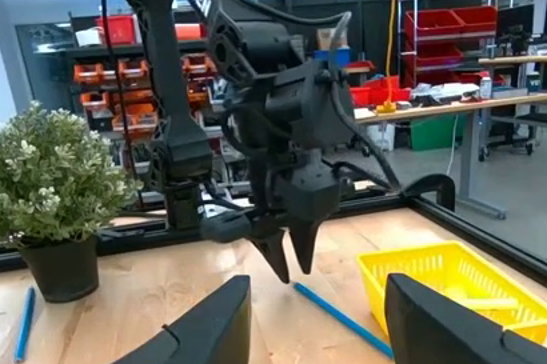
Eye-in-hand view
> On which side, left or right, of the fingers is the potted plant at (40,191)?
left
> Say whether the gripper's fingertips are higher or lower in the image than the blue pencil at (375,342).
higher
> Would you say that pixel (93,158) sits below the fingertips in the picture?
no
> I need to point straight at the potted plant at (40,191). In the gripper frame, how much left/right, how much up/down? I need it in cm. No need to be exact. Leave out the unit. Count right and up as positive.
[-25, -7]
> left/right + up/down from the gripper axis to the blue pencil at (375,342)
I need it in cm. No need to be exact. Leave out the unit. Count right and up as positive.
[+8, -19]
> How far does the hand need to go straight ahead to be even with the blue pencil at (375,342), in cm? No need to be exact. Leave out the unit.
23
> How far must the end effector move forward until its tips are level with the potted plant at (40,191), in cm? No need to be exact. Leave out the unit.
31
